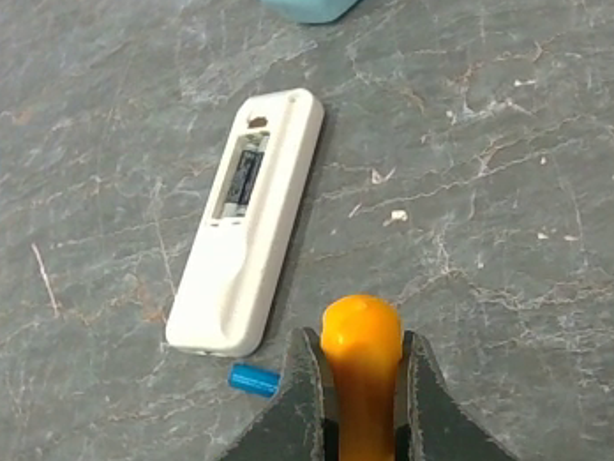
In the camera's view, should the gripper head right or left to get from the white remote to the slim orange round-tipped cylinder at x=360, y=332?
right
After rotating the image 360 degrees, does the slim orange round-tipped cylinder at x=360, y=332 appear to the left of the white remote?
no
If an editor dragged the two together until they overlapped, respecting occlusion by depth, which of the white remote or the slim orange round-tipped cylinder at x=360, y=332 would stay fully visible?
the slim orange round-tipped cylinder
